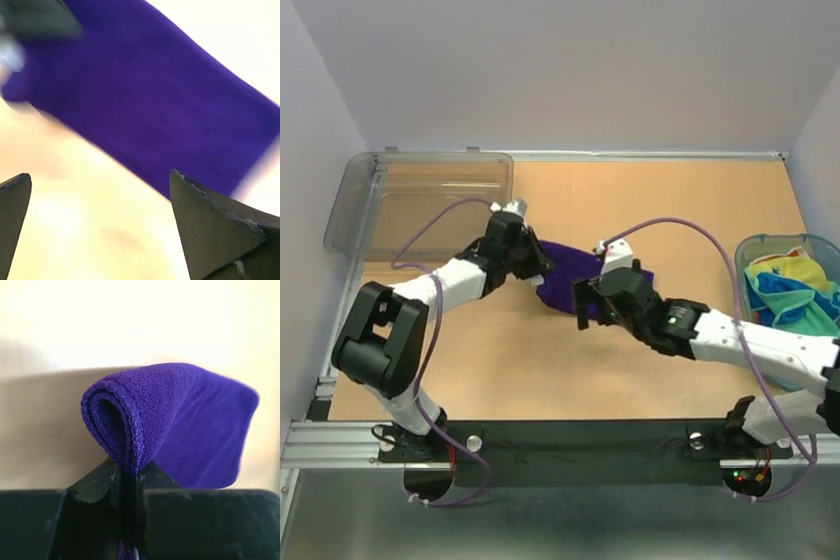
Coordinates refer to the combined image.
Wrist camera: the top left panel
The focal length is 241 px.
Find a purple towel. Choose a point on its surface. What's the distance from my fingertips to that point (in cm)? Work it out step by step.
Where the fingertips would meet: at (99, 178), depth ≈ 14.9 cm
Purple towel: at (149, 103), depth ≈ 26.2 cm
Forward = object depth - fingertip depth = 26.2 - 14.9 = 11.3 cm
Right of the fingertips ≈ 5.1 cm
Down from the fingertips ≈ -6.7 cm
Distance = √(forward² + right² + down²) = √(11.3² + 5.1² + (-6.7)²) = 14.1 cm
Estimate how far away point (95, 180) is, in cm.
27.5
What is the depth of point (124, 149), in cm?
26.7
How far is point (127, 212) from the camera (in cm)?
26.8
